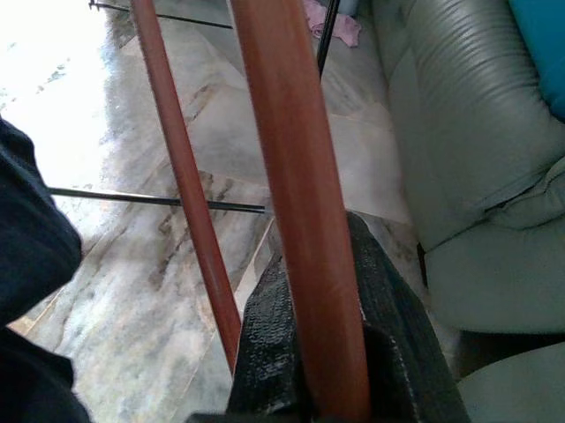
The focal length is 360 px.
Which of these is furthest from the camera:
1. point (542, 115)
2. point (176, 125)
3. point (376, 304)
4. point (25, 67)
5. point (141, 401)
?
point (25, 67)

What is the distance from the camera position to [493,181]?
1.799 ft

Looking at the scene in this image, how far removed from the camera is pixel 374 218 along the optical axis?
0.888m

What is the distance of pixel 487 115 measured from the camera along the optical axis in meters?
0.572

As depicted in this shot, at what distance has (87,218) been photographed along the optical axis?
0.761m

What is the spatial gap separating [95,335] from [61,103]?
1.912 feet

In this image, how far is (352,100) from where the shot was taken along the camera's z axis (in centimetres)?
104.9

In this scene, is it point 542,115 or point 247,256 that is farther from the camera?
point 247,256

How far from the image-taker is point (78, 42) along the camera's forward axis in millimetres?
971

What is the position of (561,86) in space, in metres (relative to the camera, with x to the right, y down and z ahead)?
(0.401, -0.175, 0.507)

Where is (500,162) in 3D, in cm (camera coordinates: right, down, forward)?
(33.4, -7.0, 54.0)

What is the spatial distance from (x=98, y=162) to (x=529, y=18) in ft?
2.943

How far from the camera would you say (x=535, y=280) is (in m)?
0.527

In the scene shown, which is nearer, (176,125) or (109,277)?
(176,125)

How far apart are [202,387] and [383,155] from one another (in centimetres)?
71.7

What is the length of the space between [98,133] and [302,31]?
3.058 feet

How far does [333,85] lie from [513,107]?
0.603 m

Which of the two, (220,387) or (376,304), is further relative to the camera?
(220,387)

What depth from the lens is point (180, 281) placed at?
735 millimetres

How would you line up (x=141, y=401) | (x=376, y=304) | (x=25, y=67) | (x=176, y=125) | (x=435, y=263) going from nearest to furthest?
(x=376, y=304)
(x=176, y=125)
(x=141, y=401)
(x=435, y=263)
(x=25, y=67)

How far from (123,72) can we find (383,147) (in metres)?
0.739

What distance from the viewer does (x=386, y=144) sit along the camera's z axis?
0.997 meters

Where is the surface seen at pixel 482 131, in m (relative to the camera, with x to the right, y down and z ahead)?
(0.329, -0.126, 0.580)
